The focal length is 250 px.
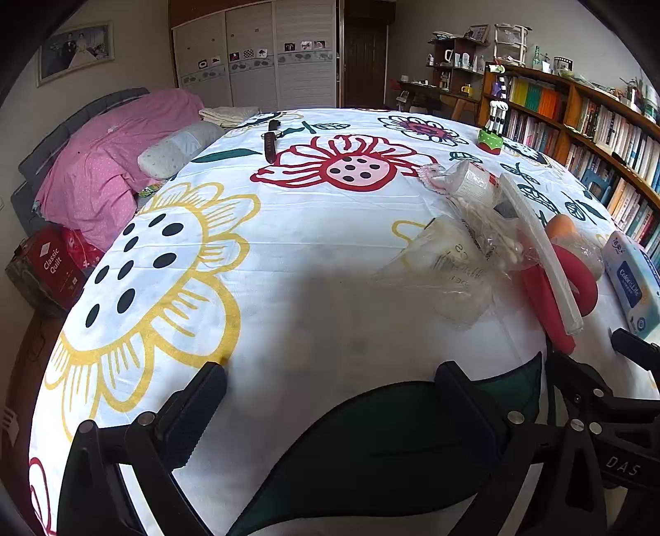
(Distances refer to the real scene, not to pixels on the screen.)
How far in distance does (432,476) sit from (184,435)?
0.322ft

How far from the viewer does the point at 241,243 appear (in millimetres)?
167

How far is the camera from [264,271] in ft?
0.493

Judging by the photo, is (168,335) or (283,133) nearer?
(168,335)

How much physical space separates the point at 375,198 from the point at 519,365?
0.542 feet

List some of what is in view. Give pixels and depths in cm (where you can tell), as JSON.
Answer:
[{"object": "white net sleeve", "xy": [472, 181]}, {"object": "dark strap", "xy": [270, 142], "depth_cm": 26.3}, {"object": "pillow", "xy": [177, 151], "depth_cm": 103.5}, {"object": "pink foam roll", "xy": [545, 301], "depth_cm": 11.3}]

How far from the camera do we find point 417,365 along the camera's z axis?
113 mm

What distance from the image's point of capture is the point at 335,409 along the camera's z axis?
0.102m

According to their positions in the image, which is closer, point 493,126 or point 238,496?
point 238,496

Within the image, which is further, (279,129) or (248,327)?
(279,129)

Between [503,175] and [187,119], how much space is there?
2.104 metres

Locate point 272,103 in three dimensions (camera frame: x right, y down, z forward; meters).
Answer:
(-0.801, -2.535, 2.697)

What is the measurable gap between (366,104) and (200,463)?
16.202 ft

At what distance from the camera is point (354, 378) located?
11.1 centimetres

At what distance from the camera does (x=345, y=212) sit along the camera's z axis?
0.613 feet

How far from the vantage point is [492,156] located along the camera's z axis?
0.298 m

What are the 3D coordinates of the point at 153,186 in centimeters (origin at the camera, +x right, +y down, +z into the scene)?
(-90.3, -52.8, 97.1)

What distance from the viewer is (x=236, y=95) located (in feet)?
8.325
